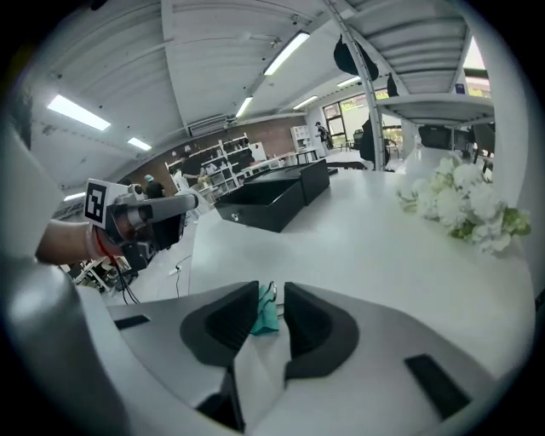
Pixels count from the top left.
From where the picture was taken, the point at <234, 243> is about 25.7 cm away.
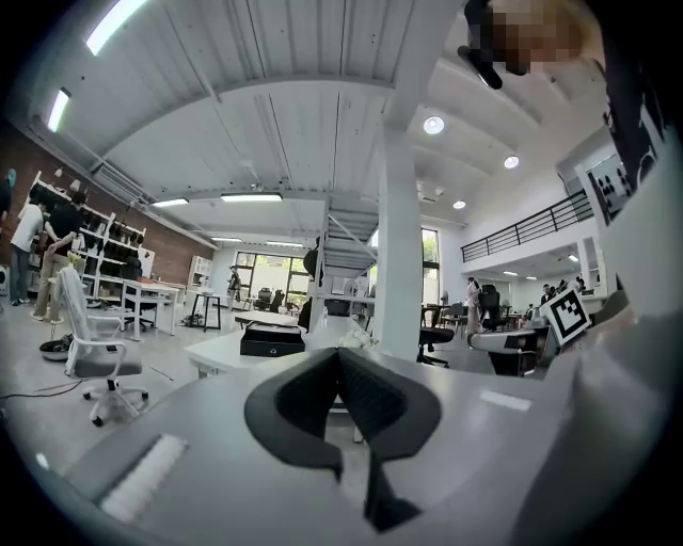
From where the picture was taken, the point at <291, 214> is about 388.0 cm away.
